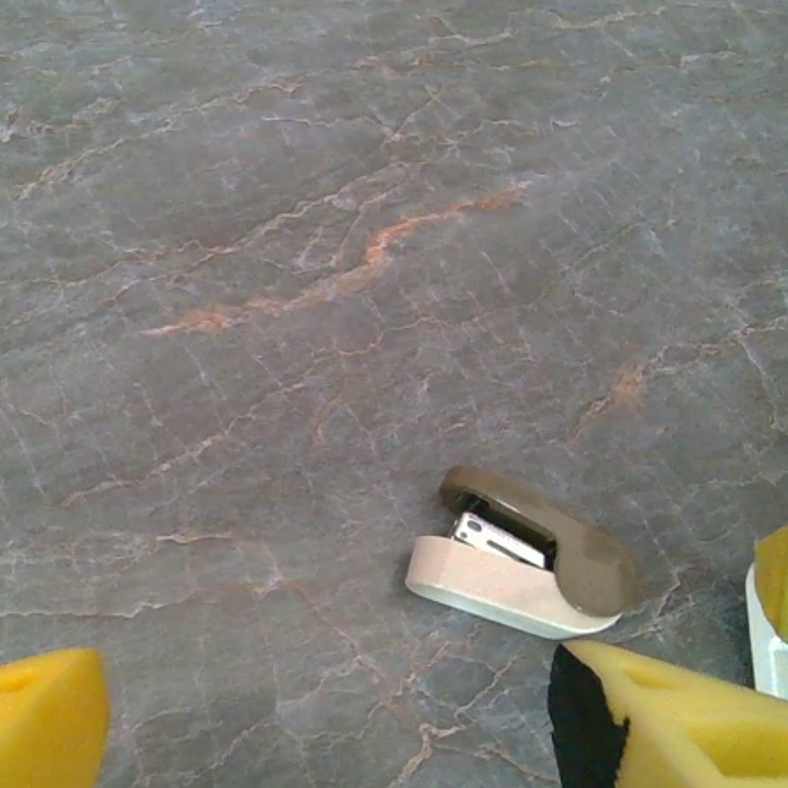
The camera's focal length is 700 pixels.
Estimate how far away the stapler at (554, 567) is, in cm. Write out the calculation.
True span ≈ 5.8 cm
Edges: (450, 532), (634, 595)
Span in the image = √((634 − 450)² + (595 − 532)²) = 194 px
Distance from the camera = focal length × true span ÷ span in the image = 700 × 5.8 ÷ 194 = 20.9 cm
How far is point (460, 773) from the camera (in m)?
0.208
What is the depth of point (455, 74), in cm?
33.4
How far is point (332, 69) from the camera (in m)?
0.326
